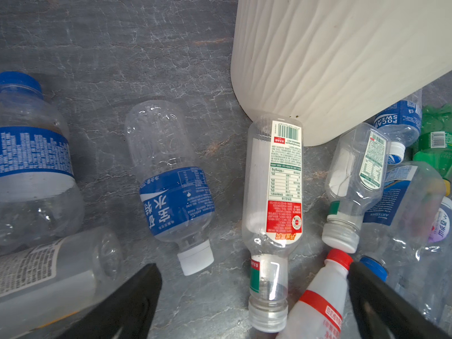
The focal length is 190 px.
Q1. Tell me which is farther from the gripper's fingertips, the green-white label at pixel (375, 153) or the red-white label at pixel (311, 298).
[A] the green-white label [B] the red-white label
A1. [A]

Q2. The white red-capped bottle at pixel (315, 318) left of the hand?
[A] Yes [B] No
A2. [B]

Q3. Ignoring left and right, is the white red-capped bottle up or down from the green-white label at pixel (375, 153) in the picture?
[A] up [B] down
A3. [B]

